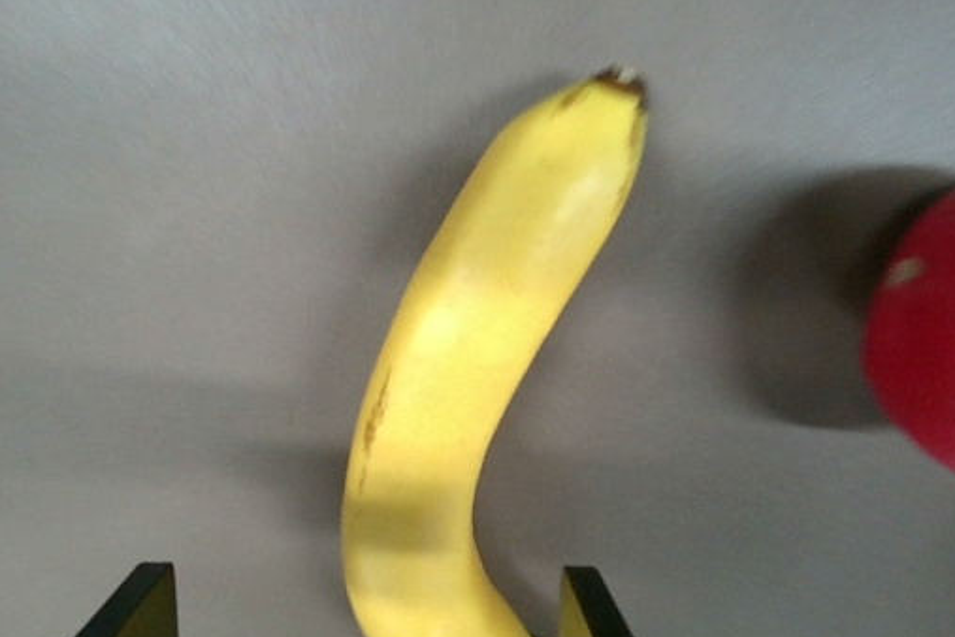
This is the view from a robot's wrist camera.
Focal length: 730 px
Query: If a person has spotted the banana @ [530, 219], is looking rightward in the picture the right advice for finding the apple @ [937, 336]?
Result: Yes
Query: Loading items starting from the right side of the image, is the apple @ [937, 336] loaded after or before the banana @ [530, 219]?
Result: Before
